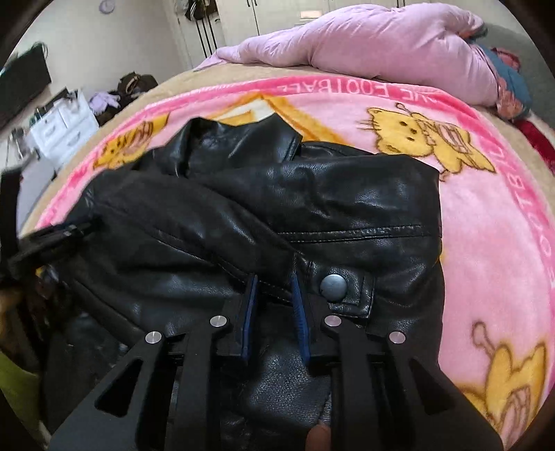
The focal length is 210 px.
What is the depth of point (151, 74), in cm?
185.6
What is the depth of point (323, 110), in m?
0.31
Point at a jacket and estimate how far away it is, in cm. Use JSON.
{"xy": [364, 194], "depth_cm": 13.3}
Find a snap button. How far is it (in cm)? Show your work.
Pixel: (334, 285)
Endpoints: (319, 288), (347, 288)
Size in the image = 347 - 319 = 28 px
Actual size ~ 1.5 cm
Depth = focal length * actual size / size in the image = 210 * 1.5 / 28 = 11.2 cm
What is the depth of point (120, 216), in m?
0.17
